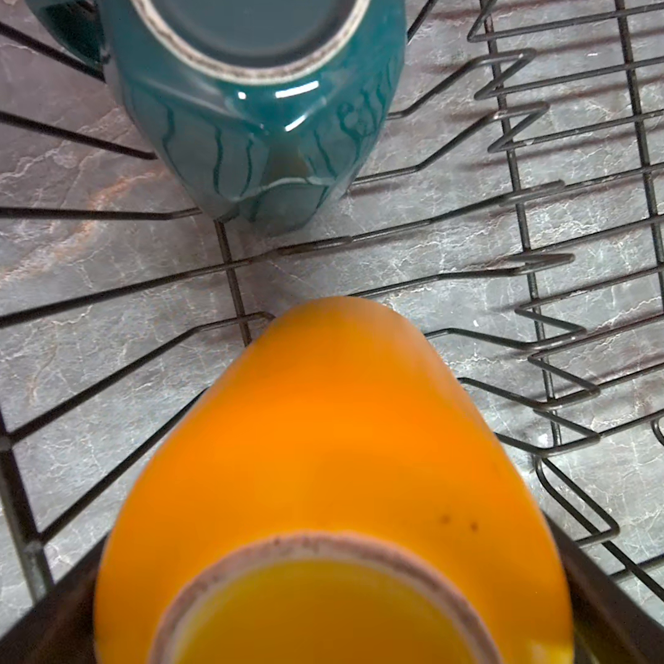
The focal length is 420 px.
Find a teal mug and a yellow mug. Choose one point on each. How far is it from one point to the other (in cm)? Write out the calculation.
Teal mug: pixel (240, 28), depth ~ 7.6 cm
Yellow mug: pixel (331, 531), depth ~ 5.7 cm
Difference across the image ~ 7.8 cm
Depth difference = 7.6 - 5.7 = 1.9 cm
Total distance = sqrt(difference across the image**2 + depth difference**2) = sqrt(7.8**2 + 1.9**2) = 8.0 cm
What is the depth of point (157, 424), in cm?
21.1
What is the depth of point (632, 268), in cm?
25.2
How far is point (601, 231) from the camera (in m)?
0.246
